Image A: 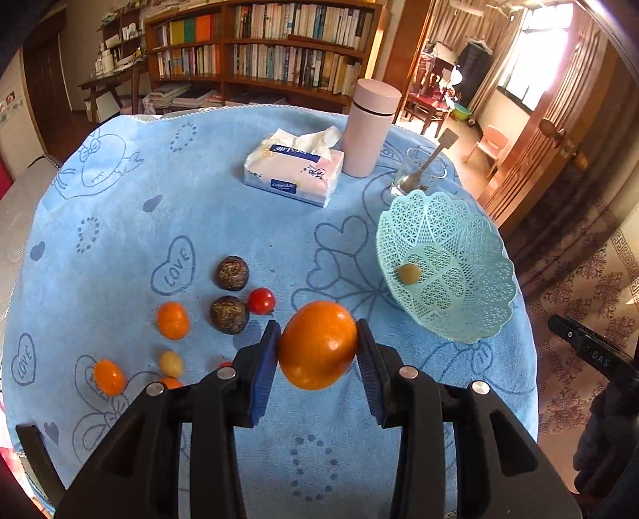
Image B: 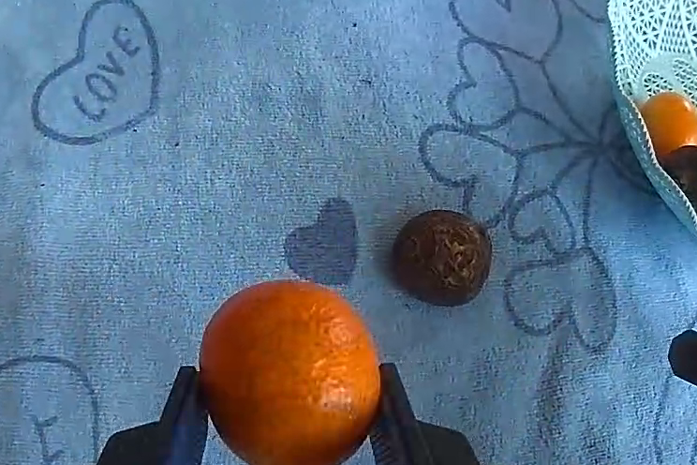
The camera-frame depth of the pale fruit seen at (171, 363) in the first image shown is 0.197 m.
